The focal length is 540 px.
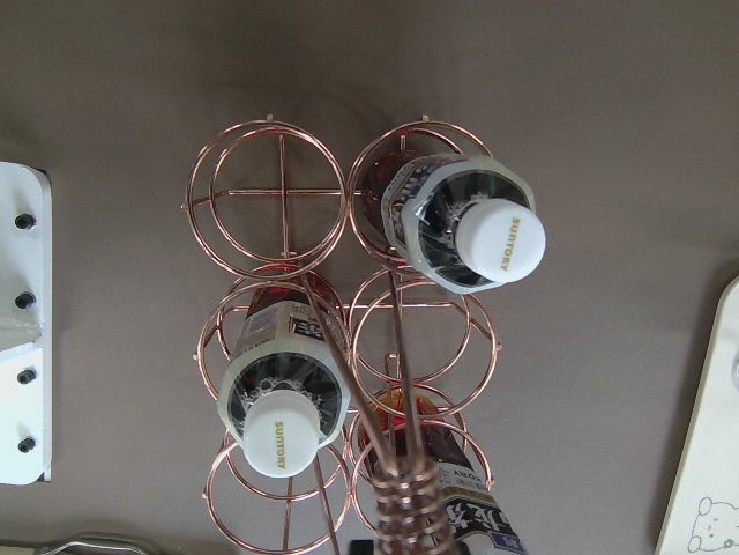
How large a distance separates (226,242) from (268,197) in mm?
47

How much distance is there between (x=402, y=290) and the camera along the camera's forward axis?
1.395 ft

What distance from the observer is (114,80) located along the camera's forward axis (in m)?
0.379

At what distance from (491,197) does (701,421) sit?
37.4cm

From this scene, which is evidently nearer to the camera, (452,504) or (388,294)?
(452,504)

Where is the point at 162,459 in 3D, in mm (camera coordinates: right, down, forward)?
(-175, 151, 453)

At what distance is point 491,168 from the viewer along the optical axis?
23.2 cm

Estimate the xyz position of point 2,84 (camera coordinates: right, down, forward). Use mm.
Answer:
(-259, -138, 376)

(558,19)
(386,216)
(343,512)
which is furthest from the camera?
(343,512)

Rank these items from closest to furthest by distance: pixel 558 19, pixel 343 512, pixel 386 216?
pixel 386 216
pixel 558 19
pixel 343 512

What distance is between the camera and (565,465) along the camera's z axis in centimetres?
47.3

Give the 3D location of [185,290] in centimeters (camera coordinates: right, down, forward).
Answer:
(-14.4, 0.8, 41.8)

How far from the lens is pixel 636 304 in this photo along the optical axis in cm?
43.9

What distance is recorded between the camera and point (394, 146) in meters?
0.398

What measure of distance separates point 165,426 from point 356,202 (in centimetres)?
24.3

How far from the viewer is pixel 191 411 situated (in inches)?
17.47

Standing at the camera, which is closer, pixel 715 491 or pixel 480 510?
pixel 480 510

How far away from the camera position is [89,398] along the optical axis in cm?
43.6

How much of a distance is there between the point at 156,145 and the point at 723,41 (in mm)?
422

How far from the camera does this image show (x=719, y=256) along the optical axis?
0.432 meters

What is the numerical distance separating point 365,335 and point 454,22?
24.2 centimetres

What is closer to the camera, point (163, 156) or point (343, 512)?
point (163, 156)

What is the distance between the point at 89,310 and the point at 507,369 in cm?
33.8
